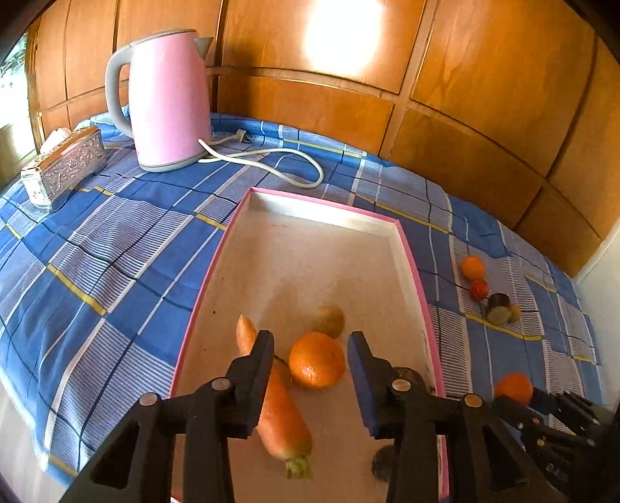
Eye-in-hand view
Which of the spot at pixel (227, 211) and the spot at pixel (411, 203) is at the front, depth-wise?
the spot at pixel (227, 211)
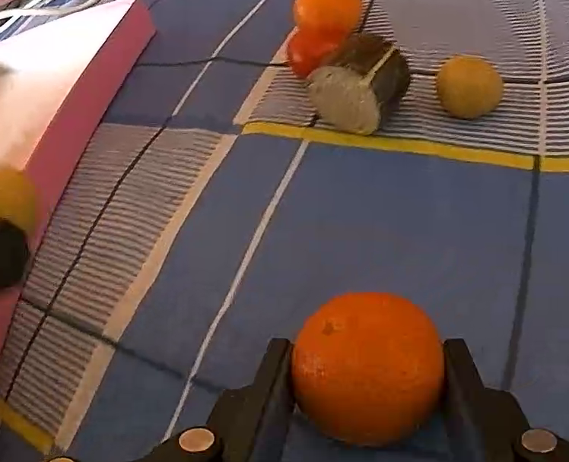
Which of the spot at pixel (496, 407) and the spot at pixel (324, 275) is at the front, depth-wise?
the spot at pixel (496, 407)
